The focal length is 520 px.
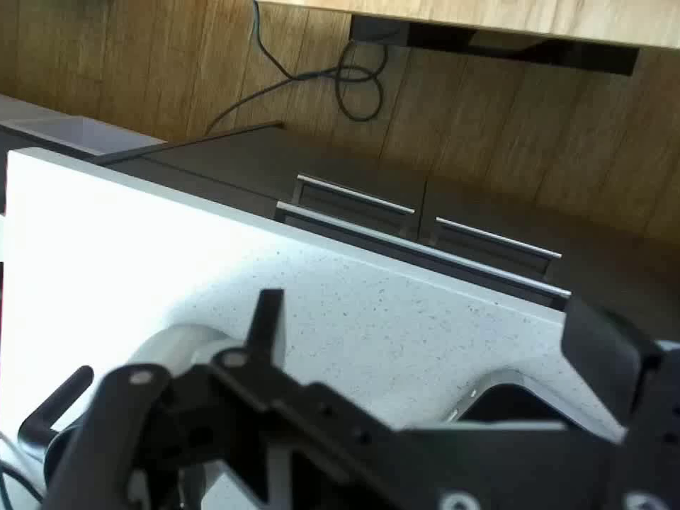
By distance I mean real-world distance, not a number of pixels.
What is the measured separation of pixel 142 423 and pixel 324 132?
134.6cm

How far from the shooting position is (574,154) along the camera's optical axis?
4.258ft

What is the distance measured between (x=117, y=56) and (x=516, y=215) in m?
1.149

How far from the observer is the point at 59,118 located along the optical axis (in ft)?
4.299

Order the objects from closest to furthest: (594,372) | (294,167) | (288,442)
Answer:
(288,442)
(594,372)
(294,167)

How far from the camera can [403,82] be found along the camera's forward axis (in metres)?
1.321

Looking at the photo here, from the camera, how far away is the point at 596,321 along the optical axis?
0.144 m

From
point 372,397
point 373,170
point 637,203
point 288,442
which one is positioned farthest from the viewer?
point 637,203

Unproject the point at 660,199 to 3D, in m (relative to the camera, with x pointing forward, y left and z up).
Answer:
(1.291, -0.779, 0.135)

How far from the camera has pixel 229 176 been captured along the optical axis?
75.1 cm

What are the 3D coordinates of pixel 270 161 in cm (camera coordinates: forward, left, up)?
(93.6, 12.5, 17.0)

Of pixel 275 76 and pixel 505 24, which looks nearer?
pixel 505 24

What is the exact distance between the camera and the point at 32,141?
3.261ft

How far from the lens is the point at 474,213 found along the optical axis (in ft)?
3.482

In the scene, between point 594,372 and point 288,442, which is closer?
point 288,442

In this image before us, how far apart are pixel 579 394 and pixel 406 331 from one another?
174mm

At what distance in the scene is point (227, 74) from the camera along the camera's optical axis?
139.6 cm

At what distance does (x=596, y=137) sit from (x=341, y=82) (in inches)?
25.25

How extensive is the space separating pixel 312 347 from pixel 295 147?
27.23 inches

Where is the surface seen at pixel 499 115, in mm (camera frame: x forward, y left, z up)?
(1302, -393, 347)

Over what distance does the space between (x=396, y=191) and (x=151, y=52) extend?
85.8 cm

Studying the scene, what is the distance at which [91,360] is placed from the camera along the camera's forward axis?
60.2 centimetres
